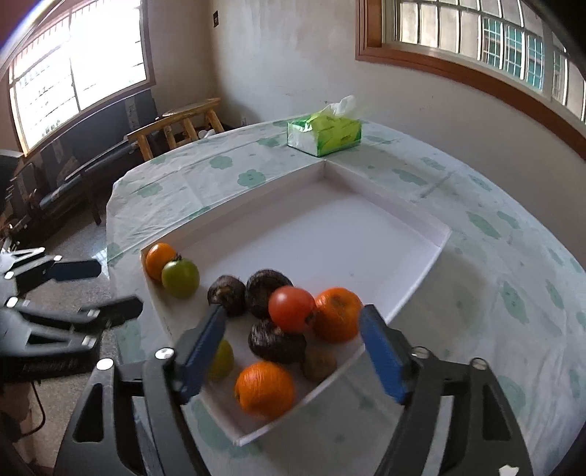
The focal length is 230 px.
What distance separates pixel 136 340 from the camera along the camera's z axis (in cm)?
16.5

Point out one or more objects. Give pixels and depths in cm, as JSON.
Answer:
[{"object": "dark fruit", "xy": [277, 342], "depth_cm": 13.4}, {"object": "white tray", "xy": [421, 220], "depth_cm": 23.8}, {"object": "orange", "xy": [337, 314], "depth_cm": 14.7}, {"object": "red tomato", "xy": [291, 308], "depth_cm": 13.7}]

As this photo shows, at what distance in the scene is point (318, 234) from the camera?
0.248 metres

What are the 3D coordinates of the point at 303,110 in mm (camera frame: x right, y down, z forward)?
(68, -800, 1123)

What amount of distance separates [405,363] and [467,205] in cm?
36.6

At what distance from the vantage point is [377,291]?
0.197 metres

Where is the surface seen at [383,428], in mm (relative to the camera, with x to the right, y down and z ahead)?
(67, 131, 115)

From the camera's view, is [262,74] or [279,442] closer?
[279,442]

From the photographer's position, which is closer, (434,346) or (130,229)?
(434,346)

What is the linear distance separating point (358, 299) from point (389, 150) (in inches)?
15.86

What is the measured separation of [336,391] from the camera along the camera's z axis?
141 millimetres

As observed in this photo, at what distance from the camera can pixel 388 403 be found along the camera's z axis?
0.423 ft

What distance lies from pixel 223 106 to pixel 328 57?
1.752 metres

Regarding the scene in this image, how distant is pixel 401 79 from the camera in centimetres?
58.0

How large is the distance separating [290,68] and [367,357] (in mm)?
1418

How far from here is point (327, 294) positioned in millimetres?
158

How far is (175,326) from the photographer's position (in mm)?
176
